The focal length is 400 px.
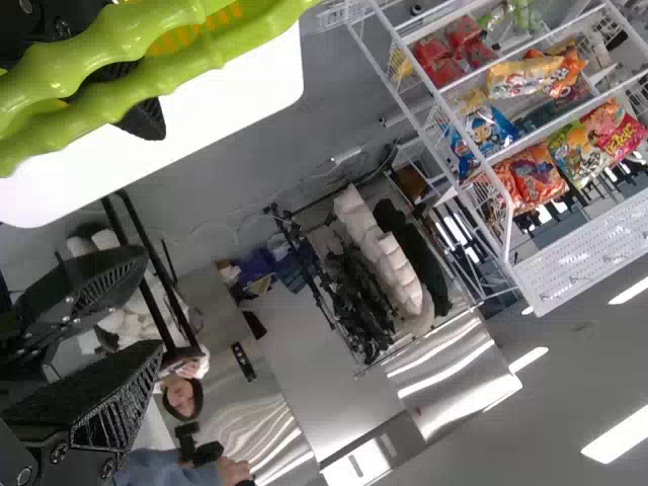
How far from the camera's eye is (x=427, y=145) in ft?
4.954

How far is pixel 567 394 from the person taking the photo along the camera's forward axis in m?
3.549

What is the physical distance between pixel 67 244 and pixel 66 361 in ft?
7.693

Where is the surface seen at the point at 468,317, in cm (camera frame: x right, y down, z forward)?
(130.5, 70.5, 357.0)

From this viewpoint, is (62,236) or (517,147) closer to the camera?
(517,147)

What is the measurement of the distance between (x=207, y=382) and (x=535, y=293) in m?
2.961

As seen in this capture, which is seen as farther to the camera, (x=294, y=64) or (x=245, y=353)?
(x=245, y=353)

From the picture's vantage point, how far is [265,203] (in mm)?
3231

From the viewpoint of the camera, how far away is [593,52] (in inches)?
121.64

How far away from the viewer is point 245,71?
26.38 inches

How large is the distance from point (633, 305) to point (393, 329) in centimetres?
356.6

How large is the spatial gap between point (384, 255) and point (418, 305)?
0.480m

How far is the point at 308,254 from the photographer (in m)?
3.610

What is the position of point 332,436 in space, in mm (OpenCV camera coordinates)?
(109, 2304, 4608)

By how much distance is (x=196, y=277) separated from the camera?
370.2 centimetres

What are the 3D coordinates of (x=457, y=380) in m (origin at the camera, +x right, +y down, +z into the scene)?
(1.200, 1.265, 3.547)

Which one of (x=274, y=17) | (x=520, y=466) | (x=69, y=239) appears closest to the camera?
(x=274, y=17)

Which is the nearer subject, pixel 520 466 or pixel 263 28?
pixel 263 28

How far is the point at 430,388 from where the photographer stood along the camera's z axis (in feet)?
11.583

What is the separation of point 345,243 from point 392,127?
1.050 metres

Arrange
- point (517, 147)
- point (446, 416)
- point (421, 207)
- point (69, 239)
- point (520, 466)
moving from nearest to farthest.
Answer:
point (517, 147)
point (69, 239)
point (520, 466)
point (446, 416)
point (421, 207)

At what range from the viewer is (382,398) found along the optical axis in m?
4.563

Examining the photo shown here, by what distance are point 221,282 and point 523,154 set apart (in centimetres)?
293.7
